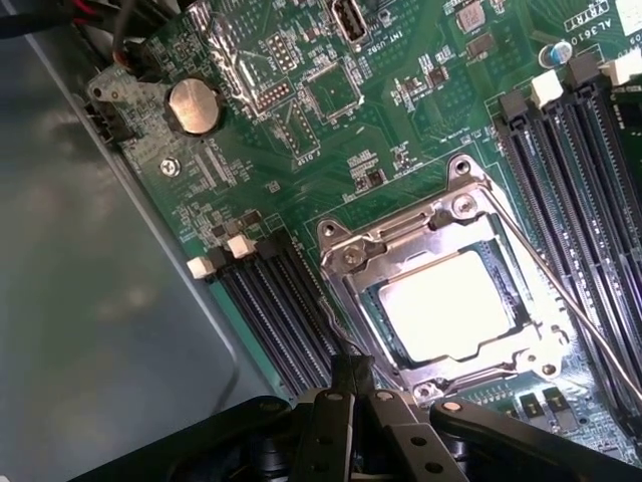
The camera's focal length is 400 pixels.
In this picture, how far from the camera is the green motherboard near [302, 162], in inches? About 6.1 inches.
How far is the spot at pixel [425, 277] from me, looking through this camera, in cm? Its depth is about 15.4 centimeters.
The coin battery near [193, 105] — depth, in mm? Around 149 millimeters.
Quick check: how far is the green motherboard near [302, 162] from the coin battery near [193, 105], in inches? It's about 1.8 inches.
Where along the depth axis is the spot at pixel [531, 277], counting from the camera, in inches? I'd estimate 6.0 inches.
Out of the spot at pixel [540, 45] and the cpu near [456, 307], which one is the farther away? The cpu near [456, 307], by depth.
